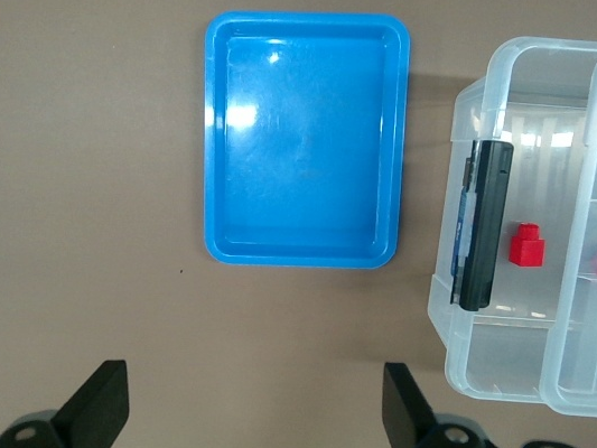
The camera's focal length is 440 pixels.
claw tip to the latch @ x=484, y=223 distance: 14 inches
